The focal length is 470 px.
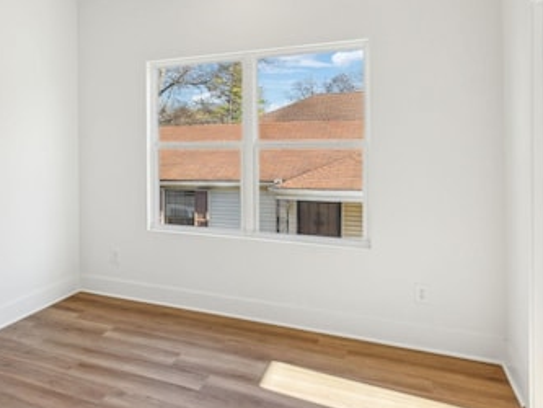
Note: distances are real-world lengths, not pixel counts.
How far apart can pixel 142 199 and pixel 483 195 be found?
7.81 ft

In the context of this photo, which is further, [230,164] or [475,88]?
[230,164]

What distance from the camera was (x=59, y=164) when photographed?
3.67 metres

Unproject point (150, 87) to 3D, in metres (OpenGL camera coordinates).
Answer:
(-1.01, 0.97, -3.71)

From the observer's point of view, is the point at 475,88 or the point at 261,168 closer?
the point at 475,88

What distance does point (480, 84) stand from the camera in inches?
119

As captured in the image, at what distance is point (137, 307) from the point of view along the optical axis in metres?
3.73

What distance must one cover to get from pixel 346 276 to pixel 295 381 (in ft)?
2.83

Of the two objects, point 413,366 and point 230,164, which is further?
point 230,164

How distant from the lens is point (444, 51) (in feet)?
10.0

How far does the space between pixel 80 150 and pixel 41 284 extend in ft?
3.86

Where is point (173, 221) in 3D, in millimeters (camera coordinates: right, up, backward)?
(-835, -140, -3877)

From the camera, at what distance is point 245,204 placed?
143 inches

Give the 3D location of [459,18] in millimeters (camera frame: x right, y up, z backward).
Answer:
(1097, 1133, -3013)

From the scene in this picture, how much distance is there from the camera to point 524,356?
2738mm

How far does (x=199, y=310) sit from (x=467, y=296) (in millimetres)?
1808

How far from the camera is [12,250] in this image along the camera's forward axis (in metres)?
3.24

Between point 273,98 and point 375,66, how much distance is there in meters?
0.75

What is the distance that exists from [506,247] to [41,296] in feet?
10.6

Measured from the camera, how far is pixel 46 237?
359cm

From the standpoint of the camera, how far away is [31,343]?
297 centimetres
